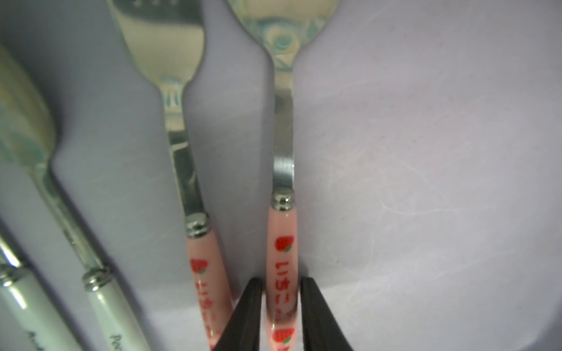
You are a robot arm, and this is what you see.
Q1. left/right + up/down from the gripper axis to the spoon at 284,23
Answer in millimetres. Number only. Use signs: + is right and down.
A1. [1, -99]

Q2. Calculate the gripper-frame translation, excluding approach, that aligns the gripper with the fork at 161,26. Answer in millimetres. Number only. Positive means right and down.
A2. [-34, -98]

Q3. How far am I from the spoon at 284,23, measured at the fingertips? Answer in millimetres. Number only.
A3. 99

